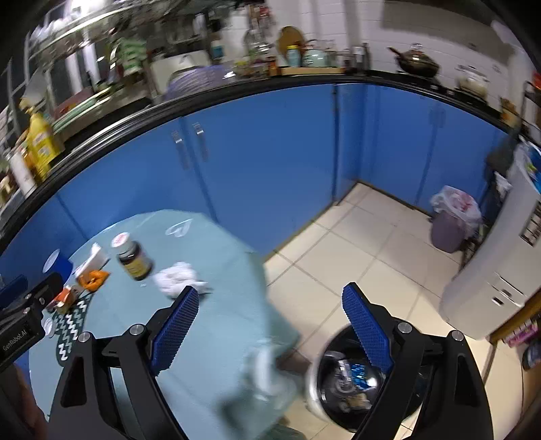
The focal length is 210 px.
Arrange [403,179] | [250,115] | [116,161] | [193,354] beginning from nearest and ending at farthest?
1. [193,354]
2. [116,161]
3. [250,115]
4. [403,179]

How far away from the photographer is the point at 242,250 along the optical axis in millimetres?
298

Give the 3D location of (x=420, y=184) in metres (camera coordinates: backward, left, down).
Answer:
(-1.021, -0.931, -0.284)

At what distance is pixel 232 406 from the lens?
5.59 inches

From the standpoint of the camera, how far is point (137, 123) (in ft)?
1.213

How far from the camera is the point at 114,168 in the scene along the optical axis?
377 mm

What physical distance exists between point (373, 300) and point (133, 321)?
0.880 m

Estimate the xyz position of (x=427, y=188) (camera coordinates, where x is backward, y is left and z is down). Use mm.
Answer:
(-991, -970, -259)

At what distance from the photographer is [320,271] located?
947mm

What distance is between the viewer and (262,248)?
3.132 feet

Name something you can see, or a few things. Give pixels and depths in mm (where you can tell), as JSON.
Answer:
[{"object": "wok", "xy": [418, 63]}, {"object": "lined waste bin", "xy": [453, 220]}, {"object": "black counter", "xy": [237, 90], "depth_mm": 499}]

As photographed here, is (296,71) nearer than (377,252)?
Yes

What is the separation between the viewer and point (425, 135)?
2.708ft

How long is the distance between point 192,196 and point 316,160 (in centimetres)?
61.9

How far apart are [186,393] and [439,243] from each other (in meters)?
1.291

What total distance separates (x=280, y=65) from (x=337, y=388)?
1.631 metres

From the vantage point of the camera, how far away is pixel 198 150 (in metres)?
0.523

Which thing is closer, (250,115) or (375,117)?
(250,115)
